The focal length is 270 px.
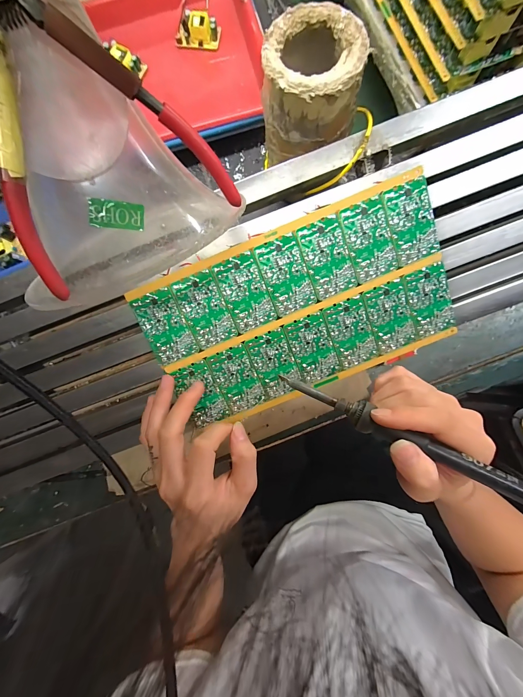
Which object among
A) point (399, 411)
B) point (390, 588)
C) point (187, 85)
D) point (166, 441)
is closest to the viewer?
point (399, 411)

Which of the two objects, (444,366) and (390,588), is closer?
(390,588)

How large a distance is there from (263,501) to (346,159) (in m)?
0.532

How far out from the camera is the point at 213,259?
0.222 metres

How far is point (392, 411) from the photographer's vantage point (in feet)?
0.620

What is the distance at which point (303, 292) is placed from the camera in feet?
0.765

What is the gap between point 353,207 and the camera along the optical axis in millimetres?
217

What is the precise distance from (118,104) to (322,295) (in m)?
0.180

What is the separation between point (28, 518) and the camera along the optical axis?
1.198ft

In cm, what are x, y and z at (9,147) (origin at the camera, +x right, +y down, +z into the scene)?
(-11.4, -9.1, 12.1)

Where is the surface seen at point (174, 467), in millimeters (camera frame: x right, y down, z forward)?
(-69, 95, 212)

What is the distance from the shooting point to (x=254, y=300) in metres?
0.232

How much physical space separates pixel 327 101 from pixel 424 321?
0.724 feet

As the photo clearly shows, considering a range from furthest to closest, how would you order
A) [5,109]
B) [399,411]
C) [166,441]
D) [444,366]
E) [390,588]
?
[444,366], [390,588], [166,441], [399,411], [5,109]

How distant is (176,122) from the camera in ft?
0.475

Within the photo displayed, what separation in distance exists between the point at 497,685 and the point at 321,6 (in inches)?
22.31

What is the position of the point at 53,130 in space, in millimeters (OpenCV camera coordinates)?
(-106, -112, 136)

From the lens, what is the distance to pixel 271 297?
9.15 inches

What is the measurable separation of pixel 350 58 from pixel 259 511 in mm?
616

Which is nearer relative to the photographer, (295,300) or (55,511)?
(295,300)

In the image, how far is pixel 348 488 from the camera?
0.467m

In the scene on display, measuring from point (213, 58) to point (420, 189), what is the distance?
1.325 ft

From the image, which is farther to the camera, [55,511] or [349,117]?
[55,511]
